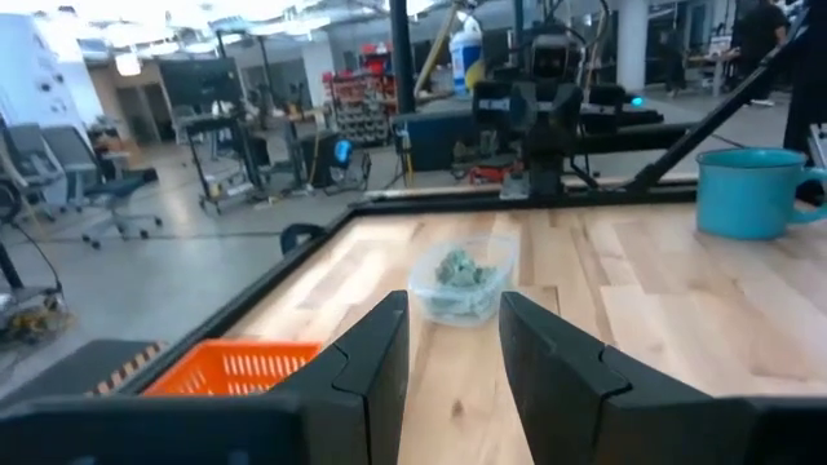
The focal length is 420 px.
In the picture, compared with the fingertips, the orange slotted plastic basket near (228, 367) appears lower.
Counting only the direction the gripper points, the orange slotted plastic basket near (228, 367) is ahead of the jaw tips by 15.2 centimetres.
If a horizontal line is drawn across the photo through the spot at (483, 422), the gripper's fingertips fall above it.
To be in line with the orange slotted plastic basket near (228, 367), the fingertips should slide 14.7 centimetres to the left.
